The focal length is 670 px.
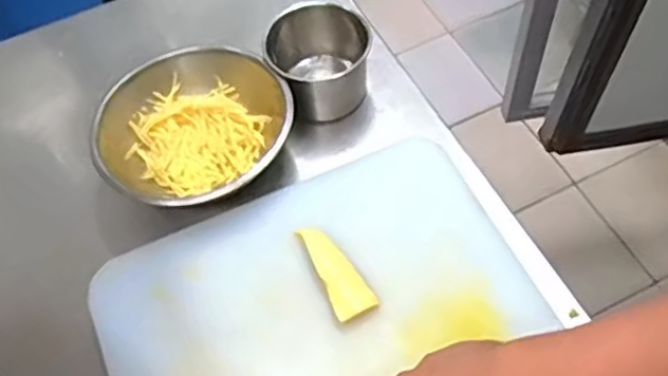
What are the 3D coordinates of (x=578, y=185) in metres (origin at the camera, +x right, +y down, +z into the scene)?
(0.601, -0.006, 1.647)

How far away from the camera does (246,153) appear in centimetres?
74.1

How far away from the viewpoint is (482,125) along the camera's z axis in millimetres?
1690

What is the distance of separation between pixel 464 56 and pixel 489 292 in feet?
4.486

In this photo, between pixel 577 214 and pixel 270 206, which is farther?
pixel 577 214

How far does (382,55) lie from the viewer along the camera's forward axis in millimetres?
819

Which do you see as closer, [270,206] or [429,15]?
[270,206]

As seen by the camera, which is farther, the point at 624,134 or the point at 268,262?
the point at 624,134

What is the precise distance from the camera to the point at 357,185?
687mm

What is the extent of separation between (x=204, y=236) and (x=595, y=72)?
0.637 metres

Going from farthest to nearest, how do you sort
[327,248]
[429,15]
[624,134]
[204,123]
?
[429,15] → [624,134] → [204,123] → [327,248]

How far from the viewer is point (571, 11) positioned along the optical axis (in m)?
1.751

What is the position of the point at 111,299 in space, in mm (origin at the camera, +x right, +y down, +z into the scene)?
(-217, 109, 652)

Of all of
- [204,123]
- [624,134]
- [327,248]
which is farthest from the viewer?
[624,134]

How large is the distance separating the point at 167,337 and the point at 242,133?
0.778ft

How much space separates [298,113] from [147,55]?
1.089 ft

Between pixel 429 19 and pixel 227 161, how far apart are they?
56.76 inches

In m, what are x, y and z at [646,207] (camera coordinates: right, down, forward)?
(0.755, 0.047, 1.620)

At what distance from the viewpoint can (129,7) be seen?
3.138 feet

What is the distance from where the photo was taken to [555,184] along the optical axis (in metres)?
1.655

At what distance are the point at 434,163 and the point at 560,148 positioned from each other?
0.486 metres

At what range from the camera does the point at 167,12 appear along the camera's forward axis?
962 millimetres

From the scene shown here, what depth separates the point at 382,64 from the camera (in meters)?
0.813
